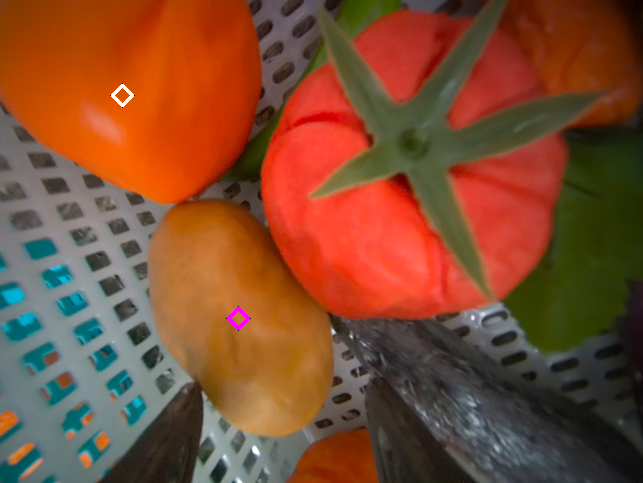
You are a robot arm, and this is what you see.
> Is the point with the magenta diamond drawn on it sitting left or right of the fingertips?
left
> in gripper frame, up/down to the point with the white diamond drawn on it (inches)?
up 3.4 inches
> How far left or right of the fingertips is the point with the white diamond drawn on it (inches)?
left 1.3 inches
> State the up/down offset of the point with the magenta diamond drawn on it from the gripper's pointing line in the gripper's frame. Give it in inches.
up 1.3 inches
